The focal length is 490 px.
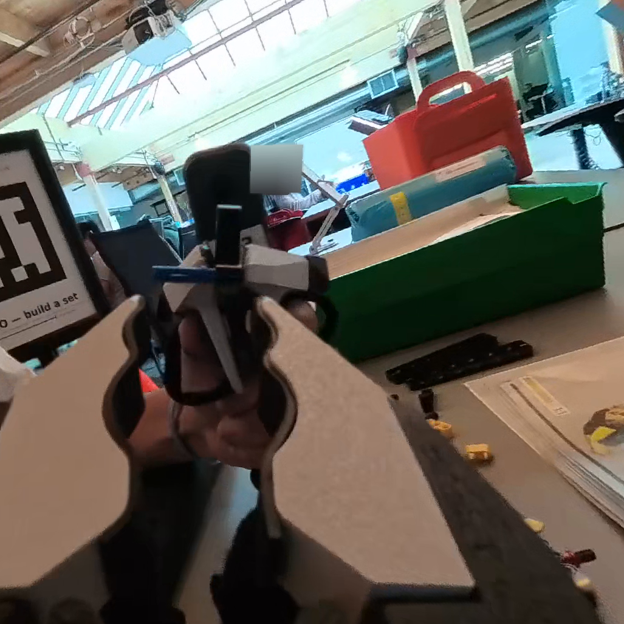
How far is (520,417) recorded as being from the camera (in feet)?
1.231

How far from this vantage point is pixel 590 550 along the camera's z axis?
231 millimetres

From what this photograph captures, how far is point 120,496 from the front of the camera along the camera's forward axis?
2.67 inches

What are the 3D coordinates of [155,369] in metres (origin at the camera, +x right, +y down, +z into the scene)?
(-0.420, 0.153, 1.218)

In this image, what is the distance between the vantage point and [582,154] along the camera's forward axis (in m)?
4.608

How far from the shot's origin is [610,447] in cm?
31.5

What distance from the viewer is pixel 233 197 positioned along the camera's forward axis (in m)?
0.299

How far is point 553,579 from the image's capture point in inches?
2.72

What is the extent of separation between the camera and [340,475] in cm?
7.9

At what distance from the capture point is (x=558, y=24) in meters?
5.844
